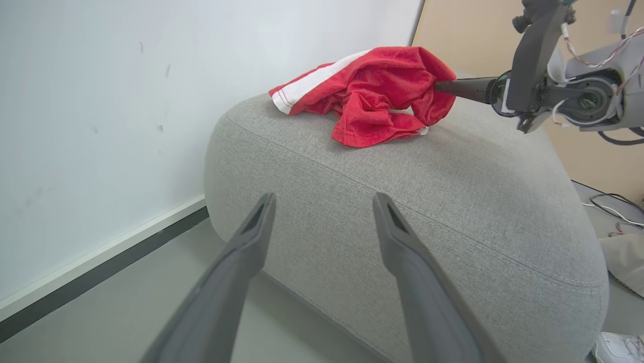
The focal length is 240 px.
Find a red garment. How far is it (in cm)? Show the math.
Position in the image: (379, 81)
Edge pixels: (354, 54), (377, 143)
Apparent size = sqrt((377 - 354)^2 + (143 - 54)^2) = 92 px
Real size ≈ 12.0 cm
Distance from the camera = focal length * real size / apparent size = 240 * 12.0 / 92 = 31.3 cm
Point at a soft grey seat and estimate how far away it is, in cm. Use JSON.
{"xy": [475, 179], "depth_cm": 27.8}
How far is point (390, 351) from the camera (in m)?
0.319
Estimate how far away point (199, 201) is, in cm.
54.0
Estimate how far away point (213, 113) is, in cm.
48.7
